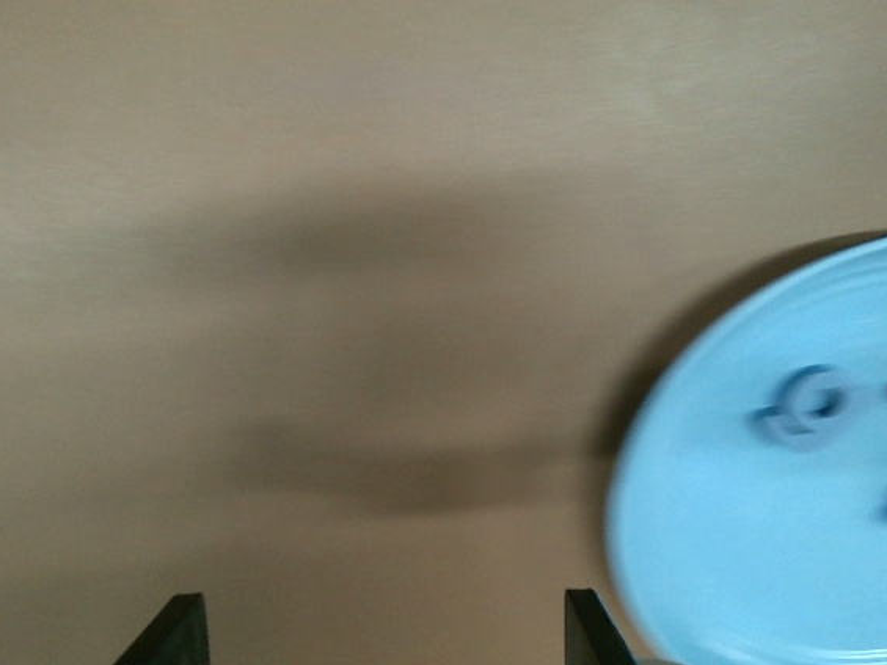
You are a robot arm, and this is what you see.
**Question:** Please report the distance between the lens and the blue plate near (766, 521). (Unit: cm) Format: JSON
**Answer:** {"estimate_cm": 23.3}

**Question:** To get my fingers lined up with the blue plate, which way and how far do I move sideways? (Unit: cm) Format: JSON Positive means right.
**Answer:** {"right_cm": 14.3}

